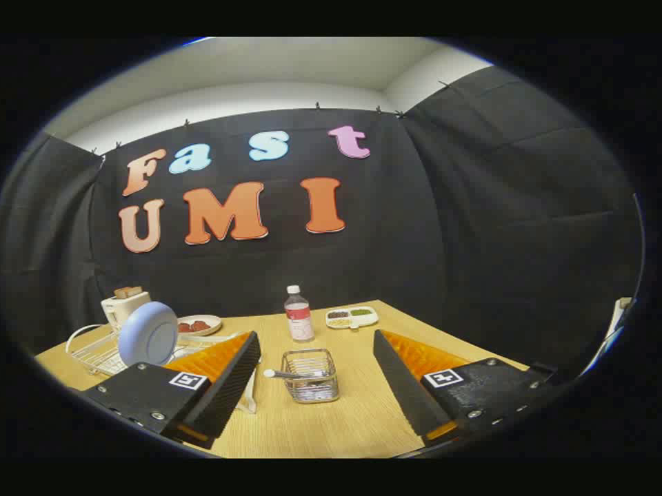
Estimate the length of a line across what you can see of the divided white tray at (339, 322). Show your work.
Physical size: about 16.0 cm
Opposite edges: (325, 319), (377, 314)
Size in the image = sqrt((377 - 325)^2 + (319 - 314)^2) = 52 px
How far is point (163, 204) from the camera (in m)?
0.81
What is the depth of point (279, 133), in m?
0.86
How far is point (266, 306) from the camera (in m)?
0.84
